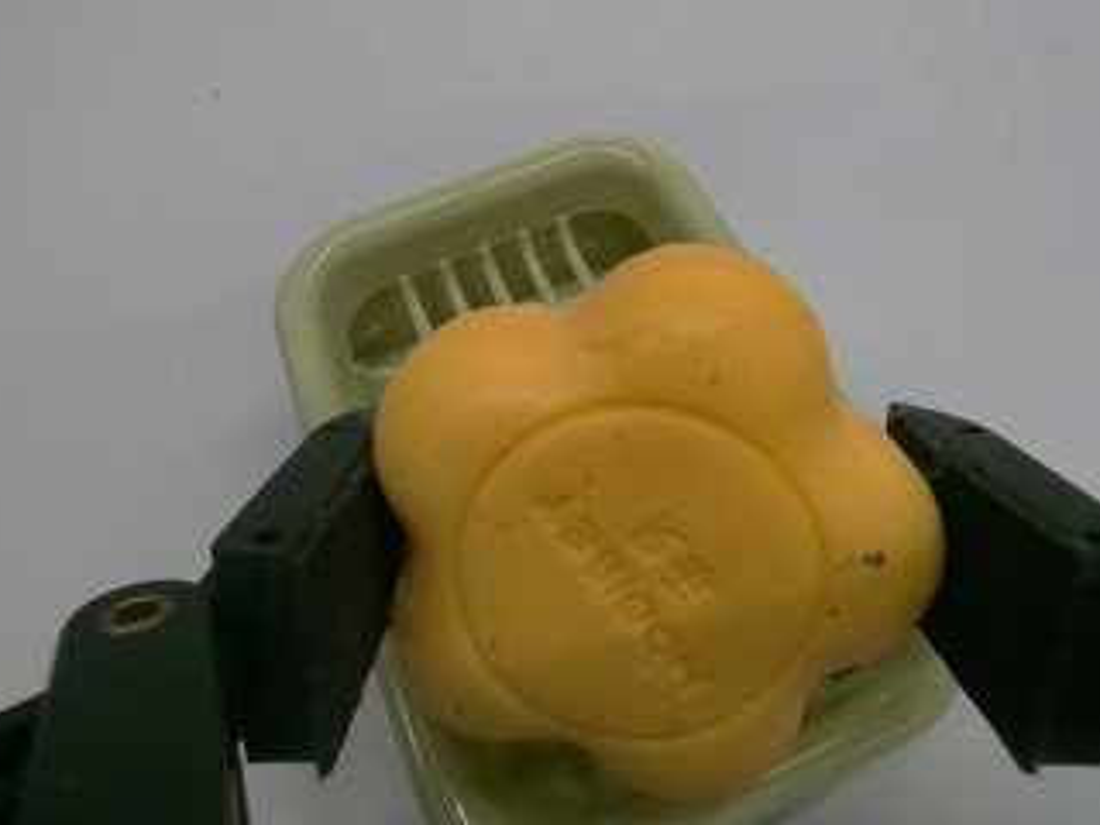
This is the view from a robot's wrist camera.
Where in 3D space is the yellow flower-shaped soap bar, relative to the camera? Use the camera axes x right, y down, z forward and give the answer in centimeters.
(1.0, 1.0, 7.1)
